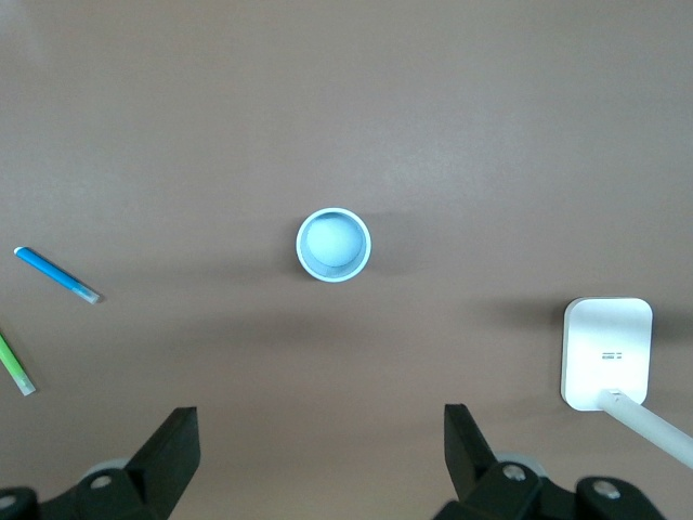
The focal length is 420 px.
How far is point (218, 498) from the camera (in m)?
0.658
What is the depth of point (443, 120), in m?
0.574
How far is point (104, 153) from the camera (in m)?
0.587
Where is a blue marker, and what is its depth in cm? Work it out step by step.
Pixel: (25, 254)
Endpoints: (16, 248), (98, 301)
Size in the image = √((98 − 16)² + (301 − 248)²) = 98 px
Actual size ≈ 13.4 cm
Distance from the camera = focal length × actual size / size in the image = 420 × 13.4 / 98 = 57.4 cm
